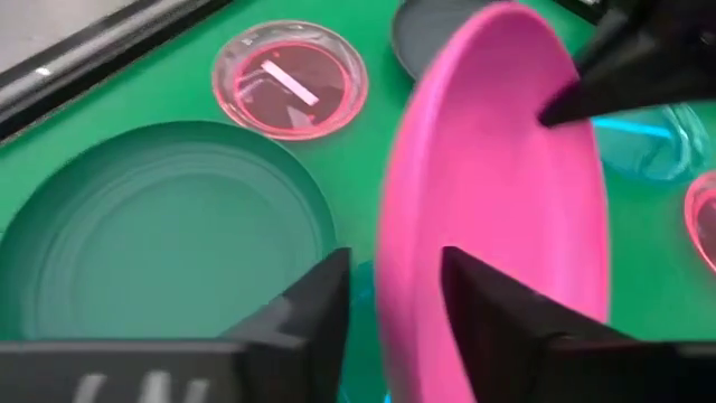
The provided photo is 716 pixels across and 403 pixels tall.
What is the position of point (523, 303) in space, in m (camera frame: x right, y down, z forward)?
(0.031, 0.019, 0.069)

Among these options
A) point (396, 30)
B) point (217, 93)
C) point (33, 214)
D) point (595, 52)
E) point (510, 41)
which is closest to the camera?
point (510, 41)

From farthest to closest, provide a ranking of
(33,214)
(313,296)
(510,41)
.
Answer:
(33,214)
(510,41)
(313,296)

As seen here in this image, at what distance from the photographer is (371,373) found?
0.283 meters

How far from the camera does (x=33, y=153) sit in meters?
0.324

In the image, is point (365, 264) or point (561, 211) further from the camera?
point (365, 264)

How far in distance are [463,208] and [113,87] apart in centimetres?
38.5

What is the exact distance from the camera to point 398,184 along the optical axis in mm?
91

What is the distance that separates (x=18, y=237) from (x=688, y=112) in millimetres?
682

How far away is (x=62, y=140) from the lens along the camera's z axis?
1.092 ft

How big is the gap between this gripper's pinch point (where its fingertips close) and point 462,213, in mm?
49

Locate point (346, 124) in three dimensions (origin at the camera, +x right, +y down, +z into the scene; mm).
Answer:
(-16, -84, 377)

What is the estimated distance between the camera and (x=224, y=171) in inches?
12.91

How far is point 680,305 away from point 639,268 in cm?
4.6

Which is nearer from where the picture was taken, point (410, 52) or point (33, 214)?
point (33, 214)

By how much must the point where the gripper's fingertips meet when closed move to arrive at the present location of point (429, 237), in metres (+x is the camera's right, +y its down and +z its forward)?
(0.013, -0.008, 0.016)

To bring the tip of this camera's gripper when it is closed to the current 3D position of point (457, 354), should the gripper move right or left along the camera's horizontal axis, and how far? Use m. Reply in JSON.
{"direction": "right", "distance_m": 0.024}

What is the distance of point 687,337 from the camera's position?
0.324m

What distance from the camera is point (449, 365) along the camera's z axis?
122 millimetres

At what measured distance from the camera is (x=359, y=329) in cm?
29.4

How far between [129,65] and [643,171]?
0.568 metres

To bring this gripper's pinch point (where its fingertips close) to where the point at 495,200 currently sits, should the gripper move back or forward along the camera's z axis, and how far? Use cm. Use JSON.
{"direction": "forward", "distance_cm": 5.5}

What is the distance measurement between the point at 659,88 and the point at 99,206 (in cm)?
38.0

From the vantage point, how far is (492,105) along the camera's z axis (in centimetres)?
16.5

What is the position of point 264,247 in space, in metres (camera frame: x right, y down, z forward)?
(-0.082, 0.036, 0.308)

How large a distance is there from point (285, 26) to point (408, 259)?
400 millimetres

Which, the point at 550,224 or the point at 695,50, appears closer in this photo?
the point at 695,50
